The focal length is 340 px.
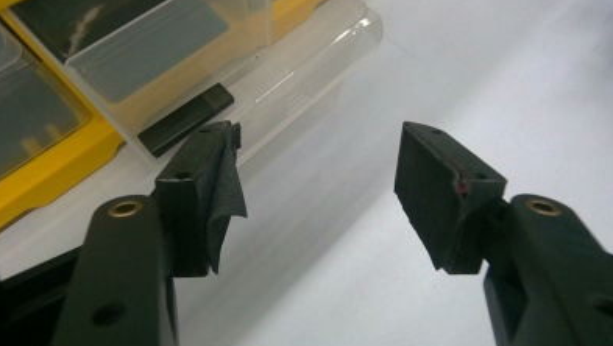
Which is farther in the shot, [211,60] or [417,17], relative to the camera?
[417,17]

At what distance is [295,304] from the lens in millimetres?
198

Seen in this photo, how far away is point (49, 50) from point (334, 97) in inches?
6.92

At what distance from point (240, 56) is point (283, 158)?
8.7 centimetres

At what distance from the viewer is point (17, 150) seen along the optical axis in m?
0.193

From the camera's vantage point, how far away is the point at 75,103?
20.6 centimetres

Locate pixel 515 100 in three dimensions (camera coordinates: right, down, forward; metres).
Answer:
(0.164, -0.057, 0.267)

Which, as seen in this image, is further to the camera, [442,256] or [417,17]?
[417,17]

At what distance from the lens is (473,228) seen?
83mm

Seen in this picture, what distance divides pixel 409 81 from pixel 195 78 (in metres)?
0.162

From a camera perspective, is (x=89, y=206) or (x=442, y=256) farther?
(x=89, y=206)

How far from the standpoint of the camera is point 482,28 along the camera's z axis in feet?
0.967

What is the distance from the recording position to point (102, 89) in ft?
0.545

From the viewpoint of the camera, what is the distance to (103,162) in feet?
0.718

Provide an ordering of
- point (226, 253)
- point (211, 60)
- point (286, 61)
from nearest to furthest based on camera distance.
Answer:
point (226, 253)
point (211, 60)
point (286, 61)

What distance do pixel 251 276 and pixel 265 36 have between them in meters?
0.173

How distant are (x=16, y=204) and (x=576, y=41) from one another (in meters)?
0.434

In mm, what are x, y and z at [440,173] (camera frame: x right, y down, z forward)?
(35, 0, 90)

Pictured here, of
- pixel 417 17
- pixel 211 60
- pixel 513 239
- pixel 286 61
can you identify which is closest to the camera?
pixel 513 239

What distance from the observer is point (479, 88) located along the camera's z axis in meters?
0.269

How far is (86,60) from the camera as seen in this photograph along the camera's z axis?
0.140 metres

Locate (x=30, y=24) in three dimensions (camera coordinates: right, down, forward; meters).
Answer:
(-0.117, -0.063, 0.140)

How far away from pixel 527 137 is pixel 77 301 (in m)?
0.288
